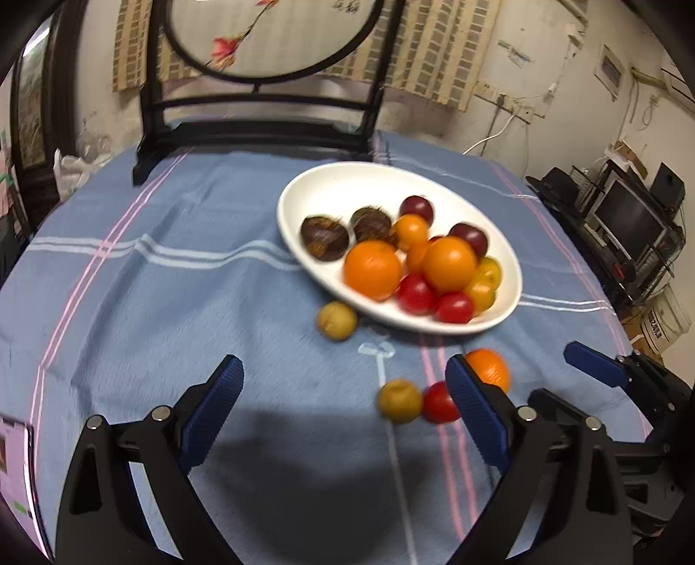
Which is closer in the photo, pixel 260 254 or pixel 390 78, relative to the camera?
pixel 260 254

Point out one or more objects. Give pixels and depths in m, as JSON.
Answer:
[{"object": "passion fruit", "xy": [323, 238], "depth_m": 0.210}, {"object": "plate", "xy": [329, 183], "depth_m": 0.295}]

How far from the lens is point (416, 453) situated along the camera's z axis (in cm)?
14.0

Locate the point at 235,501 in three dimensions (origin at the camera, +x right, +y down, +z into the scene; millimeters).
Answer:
(-59, 118, 102)

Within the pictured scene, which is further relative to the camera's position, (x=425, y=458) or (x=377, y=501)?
(x=425, y=458)

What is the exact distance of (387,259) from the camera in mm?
187

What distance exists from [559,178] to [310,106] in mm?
1116

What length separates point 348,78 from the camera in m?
0.73

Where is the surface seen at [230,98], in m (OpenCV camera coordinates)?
(-0.159, -0.264, 0.284)

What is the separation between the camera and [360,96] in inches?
33.32

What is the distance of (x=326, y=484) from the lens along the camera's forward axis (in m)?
0.12

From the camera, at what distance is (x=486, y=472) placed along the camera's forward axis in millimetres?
132

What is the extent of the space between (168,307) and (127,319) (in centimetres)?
3.8

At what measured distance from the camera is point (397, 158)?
45.2 centimetres

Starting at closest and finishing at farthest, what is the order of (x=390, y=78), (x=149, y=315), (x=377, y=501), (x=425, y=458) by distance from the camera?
(x=377, y=501), (x=425, y=458), (x=149, y=315), (x=390, y=78)

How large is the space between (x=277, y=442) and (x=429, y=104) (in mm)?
1170

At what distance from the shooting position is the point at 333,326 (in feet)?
0.57

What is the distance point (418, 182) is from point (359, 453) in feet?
1.05
